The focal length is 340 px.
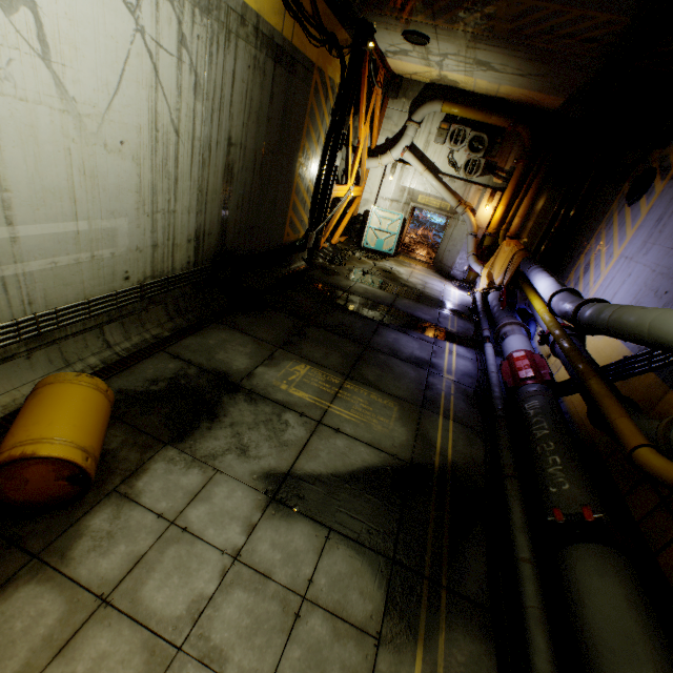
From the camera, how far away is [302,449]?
4.70 m

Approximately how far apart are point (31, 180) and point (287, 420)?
421 centimetres

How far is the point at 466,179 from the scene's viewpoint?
1495cm

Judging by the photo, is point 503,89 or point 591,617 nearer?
point 591,617

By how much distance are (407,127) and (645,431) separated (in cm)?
1449

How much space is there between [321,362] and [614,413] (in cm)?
457

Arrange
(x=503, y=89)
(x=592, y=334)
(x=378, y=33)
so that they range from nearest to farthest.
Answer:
(x=592, y=334) < (x=378, y=33) < (x=503, y=89)

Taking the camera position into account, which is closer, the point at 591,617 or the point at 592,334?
the point at 591,617

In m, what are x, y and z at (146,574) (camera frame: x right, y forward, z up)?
(-1.69, 3.00, -2.12)

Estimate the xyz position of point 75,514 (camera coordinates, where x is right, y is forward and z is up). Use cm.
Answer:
(-254, 327, -173)

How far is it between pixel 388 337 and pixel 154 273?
17.6 ft

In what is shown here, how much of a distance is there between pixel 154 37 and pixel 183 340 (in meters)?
4.38

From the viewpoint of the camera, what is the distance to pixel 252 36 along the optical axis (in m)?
5.93

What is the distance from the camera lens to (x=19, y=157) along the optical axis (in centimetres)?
353

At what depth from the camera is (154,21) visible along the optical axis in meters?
4.28

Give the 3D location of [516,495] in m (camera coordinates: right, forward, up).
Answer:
(2.43, 4.54, -2.15)

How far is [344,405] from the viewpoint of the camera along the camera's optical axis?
5762 mm

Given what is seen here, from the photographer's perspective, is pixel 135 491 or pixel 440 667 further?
pixel 135 491

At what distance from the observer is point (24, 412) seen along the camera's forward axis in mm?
3293

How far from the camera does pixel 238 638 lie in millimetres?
2785

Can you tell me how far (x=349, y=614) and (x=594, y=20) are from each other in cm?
1070

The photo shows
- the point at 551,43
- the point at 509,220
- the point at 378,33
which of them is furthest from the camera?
the point at 509,220

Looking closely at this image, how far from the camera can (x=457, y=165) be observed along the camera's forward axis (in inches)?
585
